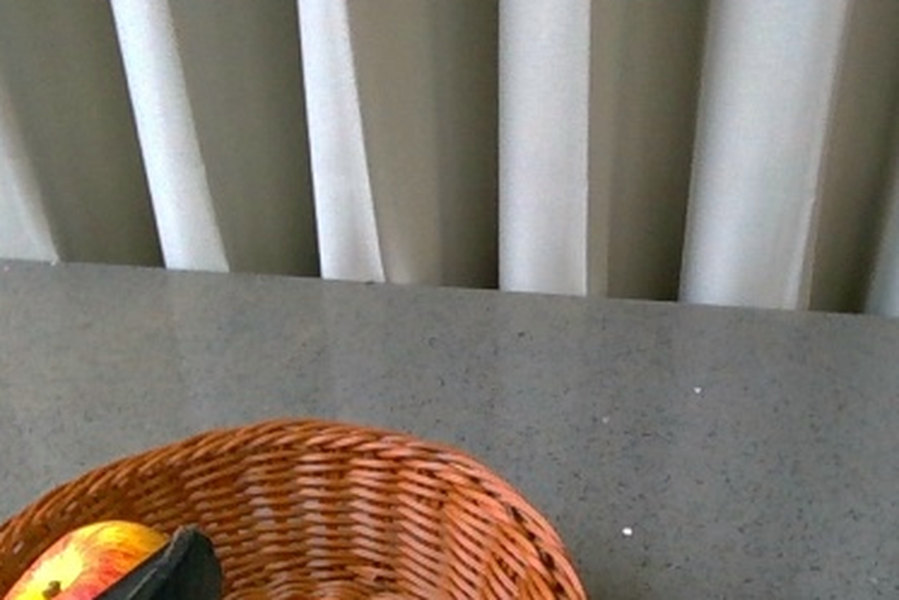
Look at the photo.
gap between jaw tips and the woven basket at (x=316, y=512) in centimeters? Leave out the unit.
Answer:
33.0
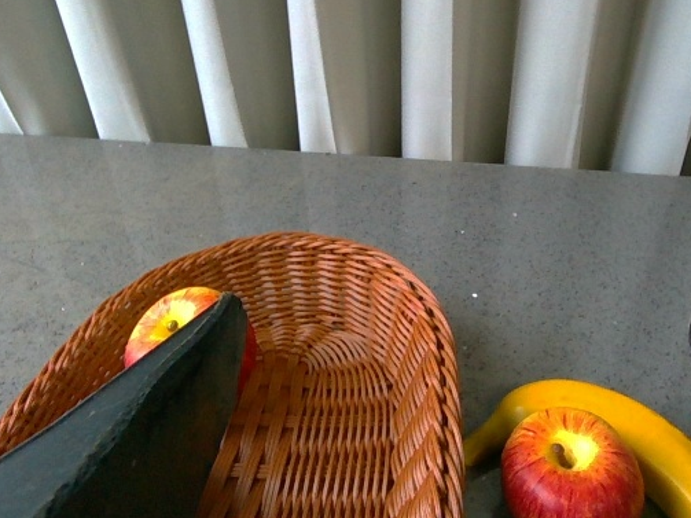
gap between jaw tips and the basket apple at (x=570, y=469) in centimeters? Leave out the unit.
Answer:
23.0
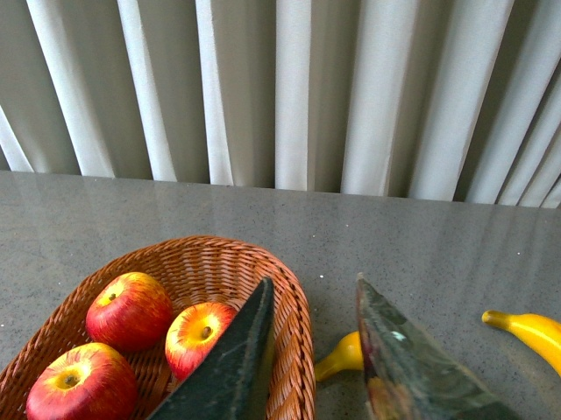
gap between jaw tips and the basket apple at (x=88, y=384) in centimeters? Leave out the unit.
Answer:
23.5
